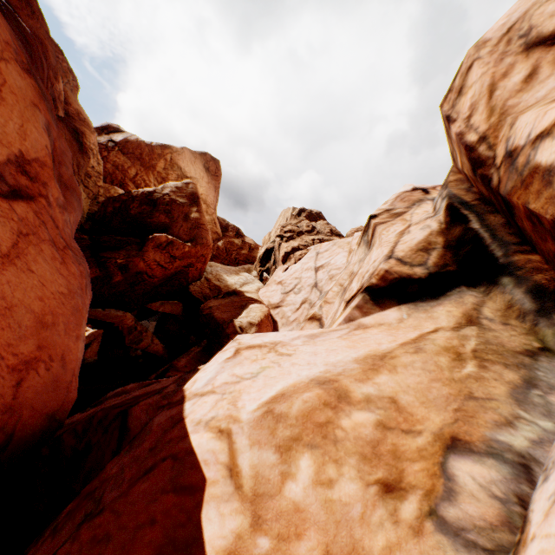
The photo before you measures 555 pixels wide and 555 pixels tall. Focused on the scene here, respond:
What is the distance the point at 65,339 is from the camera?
790cm

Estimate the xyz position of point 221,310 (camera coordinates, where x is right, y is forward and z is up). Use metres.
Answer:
(-4.99, 24.77, -2.90)

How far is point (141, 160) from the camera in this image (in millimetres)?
36500

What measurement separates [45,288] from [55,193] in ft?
10.1

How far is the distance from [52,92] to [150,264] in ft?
46.4

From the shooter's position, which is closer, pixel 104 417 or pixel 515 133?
pixel 515 133

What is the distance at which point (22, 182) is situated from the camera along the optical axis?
7.08 metres

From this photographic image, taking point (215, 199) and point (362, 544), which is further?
point (215, 199)

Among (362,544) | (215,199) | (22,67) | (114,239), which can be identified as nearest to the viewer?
(362,544)

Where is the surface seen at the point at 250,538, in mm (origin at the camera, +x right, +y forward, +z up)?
(-304, 3092, -2913)

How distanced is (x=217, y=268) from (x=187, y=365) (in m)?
13.2

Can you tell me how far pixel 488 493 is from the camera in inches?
126

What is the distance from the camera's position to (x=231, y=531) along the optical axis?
124 inches

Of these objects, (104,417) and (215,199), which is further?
(215,199)

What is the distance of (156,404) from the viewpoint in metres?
5.78

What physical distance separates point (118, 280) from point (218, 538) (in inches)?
866

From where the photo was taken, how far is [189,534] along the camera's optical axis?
3.15 meters

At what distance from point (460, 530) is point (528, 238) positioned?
5.03 m

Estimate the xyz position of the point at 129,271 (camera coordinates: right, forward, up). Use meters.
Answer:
(-11.58, 21.73, 0.44)

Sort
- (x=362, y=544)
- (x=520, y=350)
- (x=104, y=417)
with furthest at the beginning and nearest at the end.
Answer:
(x=104, y=417) > (x=520, y=350) > (x=362, y=544)

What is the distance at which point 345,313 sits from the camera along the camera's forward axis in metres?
6.73

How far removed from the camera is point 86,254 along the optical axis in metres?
20.6

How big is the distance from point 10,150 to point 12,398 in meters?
5.89
